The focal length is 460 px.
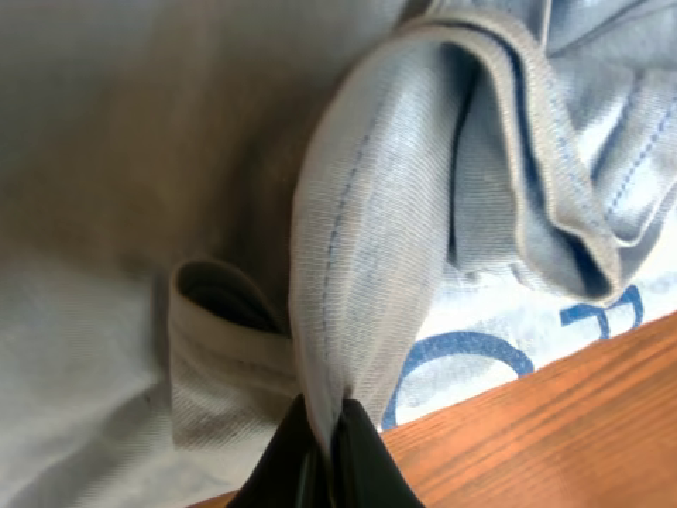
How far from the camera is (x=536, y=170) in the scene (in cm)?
9.3

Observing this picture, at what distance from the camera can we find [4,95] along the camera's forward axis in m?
0.095

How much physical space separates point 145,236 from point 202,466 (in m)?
0.075

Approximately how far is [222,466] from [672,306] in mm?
167

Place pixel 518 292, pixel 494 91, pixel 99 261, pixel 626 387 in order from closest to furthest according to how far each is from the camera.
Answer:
pixel 494 91 < pixel 99 261 < pixel 518 292 < pixel 626 387

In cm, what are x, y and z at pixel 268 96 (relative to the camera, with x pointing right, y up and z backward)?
(-1.6, 3.6, -10.6)

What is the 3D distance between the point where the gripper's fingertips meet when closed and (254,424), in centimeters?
2.5

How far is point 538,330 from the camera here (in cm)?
15.8

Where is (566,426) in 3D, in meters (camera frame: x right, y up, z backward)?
(0.103, -0.078, -0.206)

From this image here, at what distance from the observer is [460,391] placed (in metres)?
0.163

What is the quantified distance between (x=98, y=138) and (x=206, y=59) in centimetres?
3.0

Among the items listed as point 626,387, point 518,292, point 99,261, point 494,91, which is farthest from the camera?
point 626,387

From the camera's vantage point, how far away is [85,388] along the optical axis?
0.400ft

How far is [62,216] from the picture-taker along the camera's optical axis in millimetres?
106

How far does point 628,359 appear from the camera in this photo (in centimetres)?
19.2

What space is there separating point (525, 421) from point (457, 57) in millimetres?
166

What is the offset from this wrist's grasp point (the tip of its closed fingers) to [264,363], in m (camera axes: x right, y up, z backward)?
(-0.015, 0.009, -0.009)

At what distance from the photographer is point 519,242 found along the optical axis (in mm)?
100

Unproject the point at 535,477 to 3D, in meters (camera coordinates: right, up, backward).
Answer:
(0.096, -0.109, -0.222)

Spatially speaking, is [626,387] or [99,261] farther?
[626,387]

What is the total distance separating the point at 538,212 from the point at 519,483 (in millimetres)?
179

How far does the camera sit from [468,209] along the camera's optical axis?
10.5 cm

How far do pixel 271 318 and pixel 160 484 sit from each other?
0.071 meters

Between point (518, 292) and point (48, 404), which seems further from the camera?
point (518, 292)

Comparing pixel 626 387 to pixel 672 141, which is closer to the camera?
pixel 672 141

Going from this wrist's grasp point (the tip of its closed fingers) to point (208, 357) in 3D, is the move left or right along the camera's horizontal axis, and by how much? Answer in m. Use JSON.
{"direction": "left", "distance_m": 0.028}

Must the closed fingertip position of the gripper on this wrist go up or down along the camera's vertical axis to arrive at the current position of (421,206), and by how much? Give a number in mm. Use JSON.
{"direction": "up", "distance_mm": 44}
